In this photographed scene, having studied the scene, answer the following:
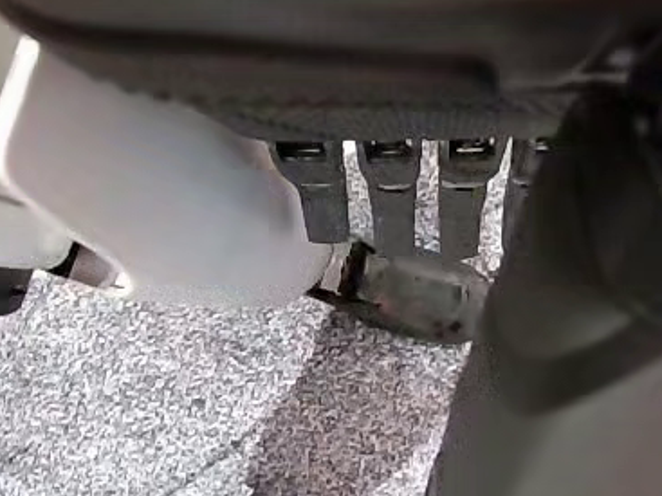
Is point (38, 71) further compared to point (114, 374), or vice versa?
point (114, 374)

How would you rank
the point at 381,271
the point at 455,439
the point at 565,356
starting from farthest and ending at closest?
the point at 381,271
the point at 455,439
the point at 565,356

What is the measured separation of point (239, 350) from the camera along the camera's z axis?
0.437 meters

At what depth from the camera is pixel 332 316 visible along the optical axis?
16.93 inches

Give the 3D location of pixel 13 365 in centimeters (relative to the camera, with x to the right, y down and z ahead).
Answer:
(-24.2, 9.2, 45.8)

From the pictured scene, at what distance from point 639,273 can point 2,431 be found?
0.512 meters

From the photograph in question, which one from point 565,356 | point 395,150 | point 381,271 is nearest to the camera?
point 565,356

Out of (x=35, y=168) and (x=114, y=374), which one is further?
(x=114, y=374)

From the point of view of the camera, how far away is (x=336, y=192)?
0.142 m

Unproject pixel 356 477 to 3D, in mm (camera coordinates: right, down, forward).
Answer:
(20, 180, 418)

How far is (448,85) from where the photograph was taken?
0.206 feet

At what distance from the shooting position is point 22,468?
45.1 centimetres

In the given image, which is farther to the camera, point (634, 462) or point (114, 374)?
point (114, 374)

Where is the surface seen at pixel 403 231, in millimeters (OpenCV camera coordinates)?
(25, -5, 186)

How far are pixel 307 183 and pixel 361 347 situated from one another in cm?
30.4

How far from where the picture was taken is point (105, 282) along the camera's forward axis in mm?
154

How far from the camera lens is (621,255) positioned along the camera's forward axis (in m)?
0.052

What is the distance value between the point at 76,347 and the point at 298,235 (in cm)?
32.7

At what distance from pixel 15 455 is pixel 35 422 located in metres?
0.029

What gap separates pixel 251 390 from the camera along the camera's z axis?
433 millimetres

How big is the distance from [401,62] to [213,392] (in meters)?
0.413

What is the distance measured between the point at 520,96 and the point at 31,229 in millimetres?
103

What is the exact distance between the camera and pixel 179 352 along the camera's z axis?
1.453 feet
